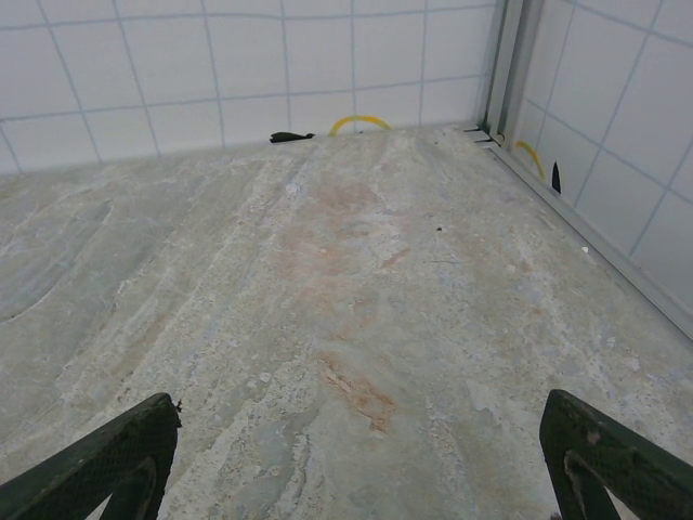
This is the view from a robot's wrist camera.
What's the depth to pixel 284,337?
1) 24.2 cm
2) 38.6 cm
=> 1)
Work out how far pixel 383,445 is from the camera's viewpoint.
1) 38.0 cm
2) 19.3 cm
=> 2)
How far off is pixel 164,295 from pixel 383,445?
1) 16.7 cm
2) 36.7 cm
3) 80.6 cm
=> 1)
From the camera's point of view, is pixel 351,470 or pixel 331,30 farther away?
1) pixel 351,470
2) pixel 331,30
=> 2)
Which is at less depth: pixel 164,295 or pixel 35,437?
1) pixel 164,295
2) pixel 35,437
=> 2)
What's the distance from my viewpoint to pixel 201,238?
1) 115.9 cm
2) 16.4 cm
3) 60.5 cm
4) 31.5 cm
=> 4)
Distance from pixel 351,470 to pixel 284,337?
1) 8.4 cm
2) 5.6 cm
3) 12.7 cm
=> 1)
